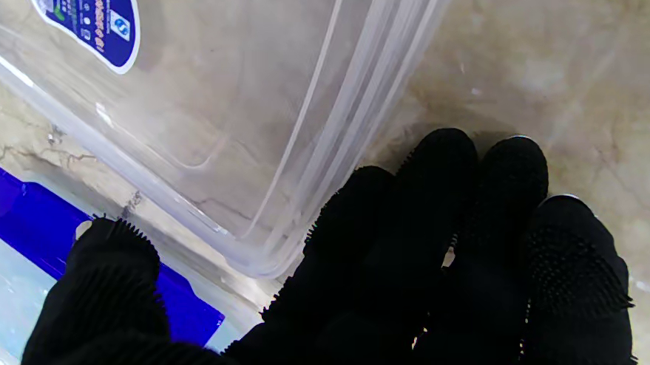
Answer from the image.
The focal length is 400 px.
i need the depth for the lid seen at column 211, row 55 about 0.133 meters
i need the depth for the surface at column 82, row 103 about 0.183 meters
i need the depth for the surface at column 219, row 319 about 0.171 meters
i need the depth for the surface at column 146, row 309 about 0.084 meters
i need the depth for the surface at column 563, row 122 about 0.093 meters
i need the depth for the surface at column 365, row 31 about 0.104 meters
